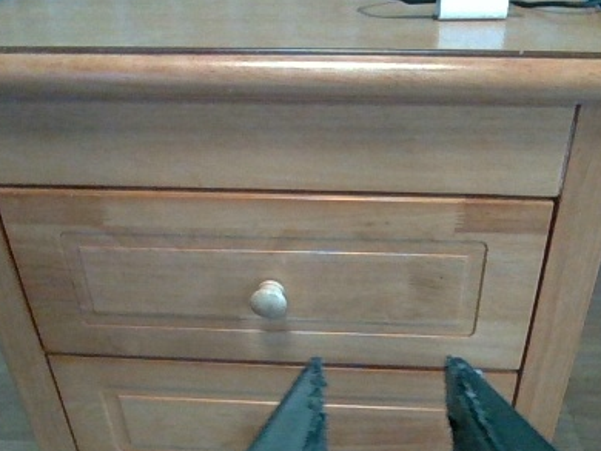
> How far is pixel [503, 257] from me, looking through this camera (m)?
The camera is 0.405 metres from pixel [503, 257].
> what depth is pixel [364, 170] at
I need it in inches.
Pixel [364, 170] sits about 15.1 inches away.
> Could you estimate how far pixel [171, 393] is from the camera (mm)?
Roughly 507 millimetres.
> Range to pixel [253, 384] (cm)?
Close to 49.2 centimetres.
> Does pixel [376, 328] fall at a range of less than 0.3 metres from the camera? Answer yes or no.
No.
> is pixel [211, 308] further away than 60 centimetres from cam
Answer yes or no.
No.
